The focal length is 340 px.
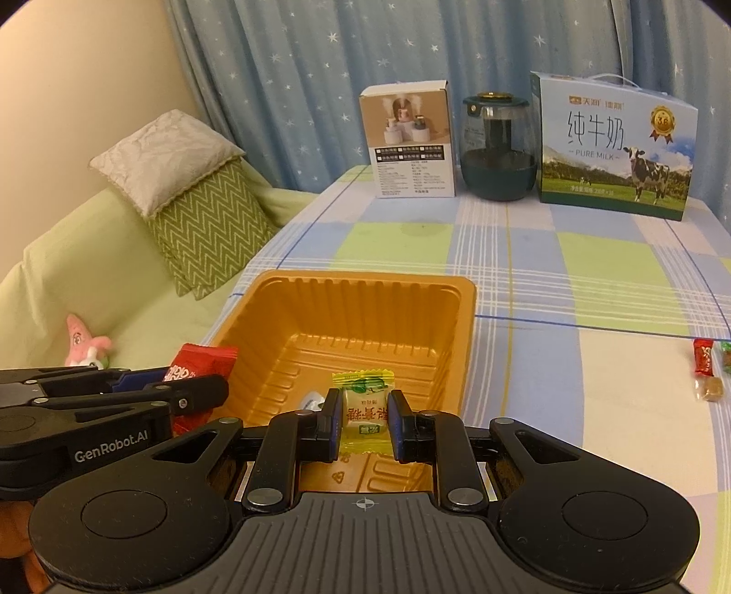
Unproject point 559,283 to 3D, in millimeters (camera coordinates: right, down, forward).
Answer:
(218, -36, 337)

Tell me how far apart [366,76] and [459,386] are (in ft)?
2.99

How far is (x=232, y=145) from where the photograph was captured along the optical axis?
1.05m

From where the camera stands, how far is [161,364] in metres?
0.87

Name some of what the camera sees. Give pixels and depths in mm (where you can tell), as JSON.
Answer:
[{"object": "orange plastic tray", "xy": [365, 311], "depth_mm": 318}, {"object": "white wrapper", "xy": [313, 402]}, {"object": "yellow-green candy", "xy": [362, 409], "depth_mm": 136}]

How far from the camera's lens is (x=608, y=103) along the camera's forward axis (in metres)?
0.32

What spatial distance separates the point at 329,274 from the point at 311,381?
3.99 inches

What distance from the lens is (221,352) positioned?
0.19 metres

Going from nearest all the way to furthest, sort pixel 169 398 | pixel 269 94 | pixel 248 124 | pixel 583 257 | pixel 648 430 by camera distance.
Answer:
pixel 169 398
pixel 648 430
pixel 583 257
pixel 269 94
pixel 248 124

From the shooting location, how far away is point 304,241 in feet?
1.64

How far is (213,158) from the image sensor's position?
996mm

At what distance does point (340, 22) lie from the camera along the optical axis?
2.212 ft

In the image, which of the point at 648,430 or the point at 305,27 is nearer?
the point at 648,430

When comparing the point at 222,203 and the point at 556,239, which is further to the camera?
the point at 222,203

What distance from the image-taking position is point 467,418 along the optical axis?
0.26 metres

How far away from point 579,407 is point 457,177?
456mm

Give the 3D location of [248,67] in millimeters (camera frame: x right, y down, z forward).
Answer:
(-436, -936, 985)

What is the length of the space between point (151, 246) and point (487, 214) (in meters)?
1.10
